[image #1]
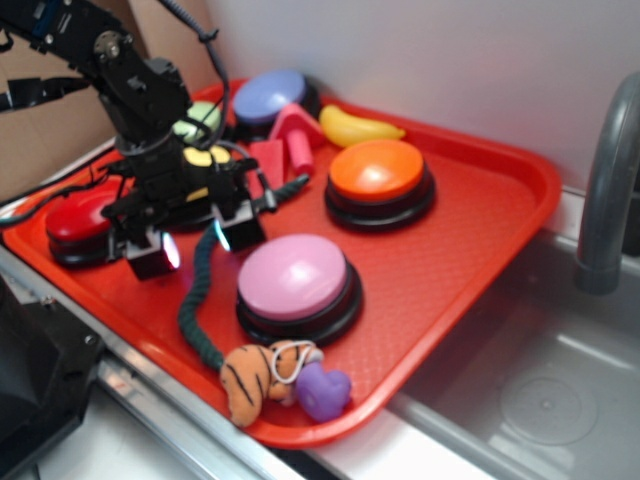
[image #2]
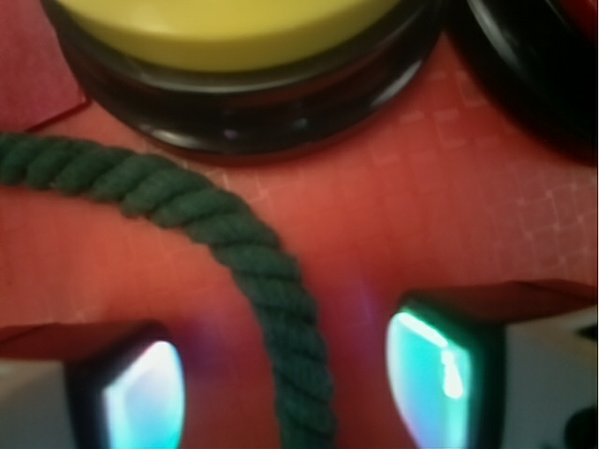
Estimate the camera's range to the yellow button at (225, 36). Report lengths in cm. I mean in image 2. About 3.8 centimetres
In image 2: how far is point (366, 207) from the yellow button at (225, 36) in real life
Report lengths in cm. About 4.4 centimetres
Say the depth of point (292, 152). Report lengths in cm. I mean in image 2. About 6.1 centimetres
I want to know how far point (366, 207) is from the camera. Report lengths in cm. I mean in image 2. About 6.8 centimetres
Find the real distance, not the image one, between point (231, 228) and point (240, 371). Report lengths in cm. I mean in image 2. About 3.2 centimetres
